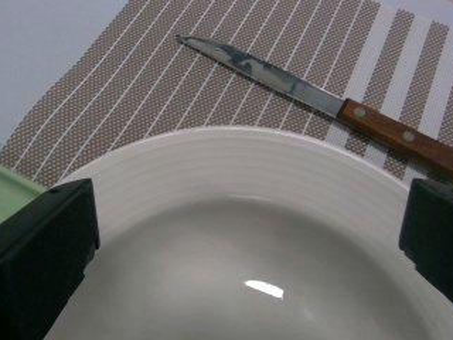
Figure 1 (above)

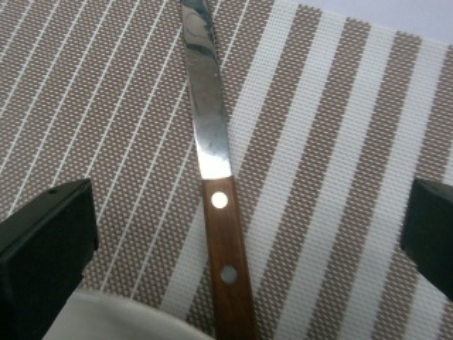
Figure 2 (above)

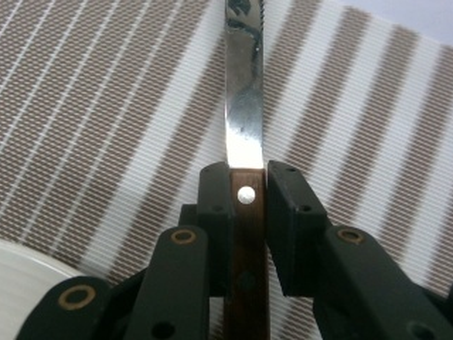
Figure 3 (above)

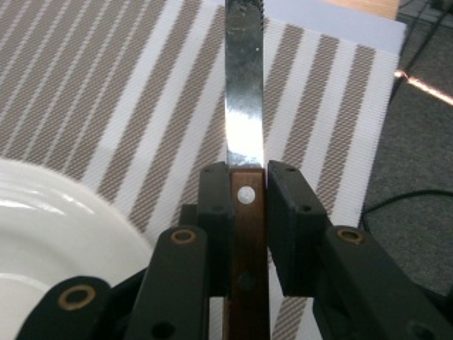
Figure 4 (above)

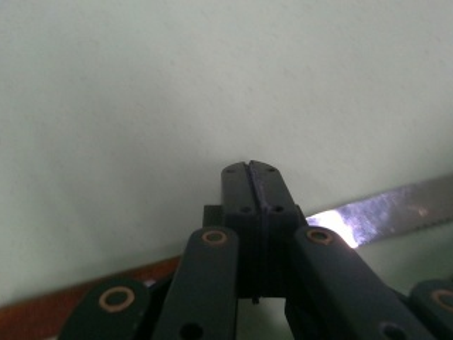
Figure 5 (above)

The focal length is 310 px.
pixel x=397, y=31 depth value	11.1 centimetres
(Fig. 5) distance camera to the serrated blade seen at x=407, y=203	10.9 centimetres
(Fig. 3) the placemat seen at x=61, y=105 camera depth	12.4 centimetres
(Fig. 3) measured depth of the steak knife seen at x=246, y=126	9.9 centimetres
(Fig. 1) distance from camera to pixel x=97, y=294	12.1 centimetres
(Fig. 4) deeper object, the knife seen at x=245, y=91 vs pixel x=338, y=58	Pixel x=338, y=58
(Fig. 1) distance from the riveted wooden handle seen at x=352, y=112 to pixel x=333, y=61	4.3 centimetres
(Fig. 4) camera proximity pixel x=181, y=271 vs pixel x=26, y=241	Pixel x=181, y=271
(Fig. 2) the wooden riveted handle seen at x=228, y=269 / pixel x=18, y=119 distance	11.5 centimetres
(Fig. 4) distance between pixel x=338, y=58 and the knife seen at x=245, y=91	11.4 centimetres
